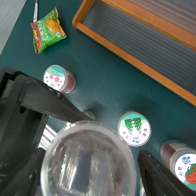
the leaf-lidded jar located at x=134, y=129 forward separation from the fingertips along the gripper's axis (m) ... 0.16
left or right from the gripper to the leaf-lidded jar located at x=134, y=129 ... right
